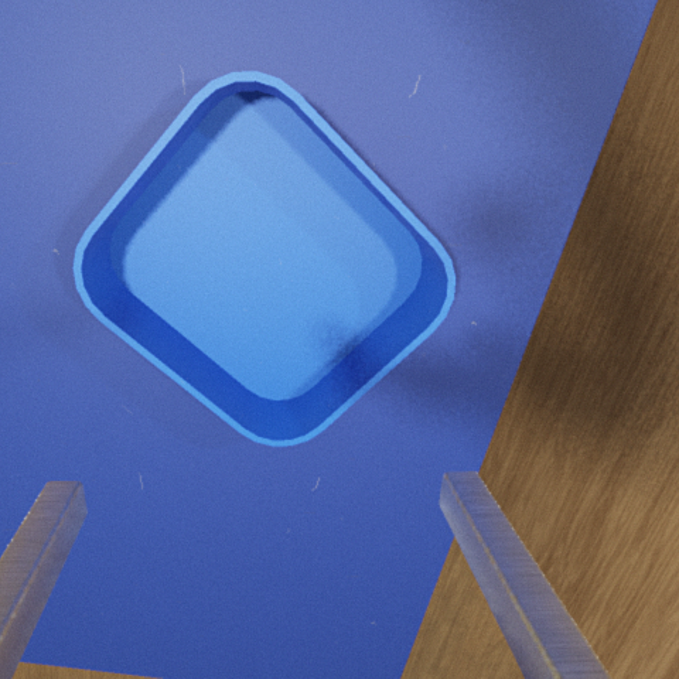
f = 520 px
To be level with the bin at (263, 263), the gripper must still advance 13.5 inches.
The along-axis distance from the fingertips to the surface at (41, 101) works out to 13.8 inches.
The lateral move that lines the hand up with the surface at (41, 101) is 6.9 inches to the left.
